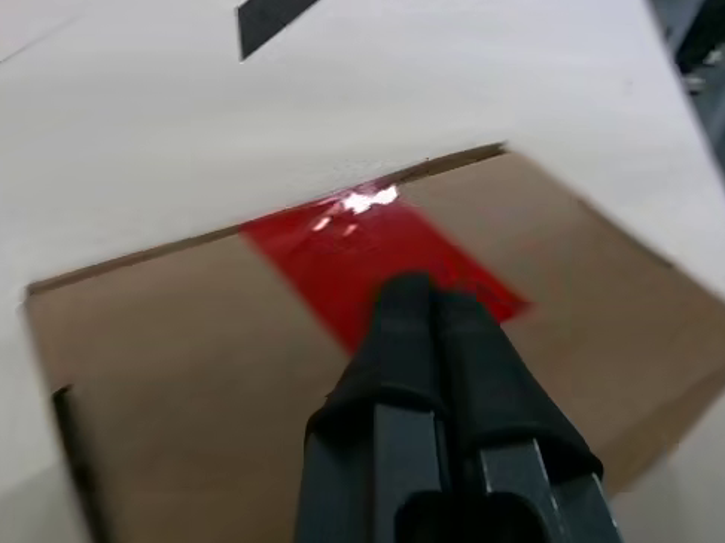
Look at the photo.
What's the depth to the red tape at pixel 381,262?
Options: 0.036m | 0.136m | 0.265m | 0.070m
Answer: 0.136m
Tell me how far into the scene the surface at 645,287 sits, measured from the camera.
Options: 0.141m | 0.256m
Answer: 0.141m
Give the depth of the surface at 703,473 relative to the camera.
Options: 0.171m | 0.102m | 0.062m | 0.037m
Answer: 0.171m
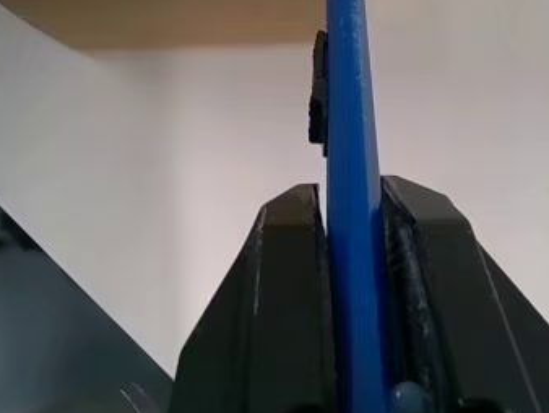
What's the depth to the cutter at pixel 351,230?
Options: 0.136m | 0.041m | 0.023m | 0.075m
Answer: 0.075m
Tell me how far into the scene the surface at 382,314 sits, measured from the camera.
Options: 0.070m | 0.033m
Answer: 0.070m
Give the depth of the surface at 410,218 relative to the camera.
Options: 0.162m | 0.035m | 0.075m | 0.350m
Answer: 0.075m
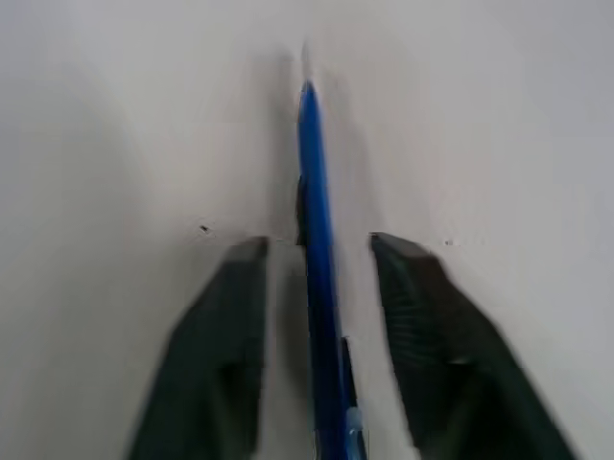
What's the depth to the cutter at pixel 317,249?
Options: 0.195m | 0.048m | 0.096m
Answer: 0.096m
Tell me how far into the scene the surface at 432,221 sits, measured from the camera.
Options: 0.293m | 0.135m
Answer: 0.135m
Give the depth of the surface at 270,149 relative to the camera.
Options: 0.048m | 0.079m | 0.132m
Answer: 0.132m
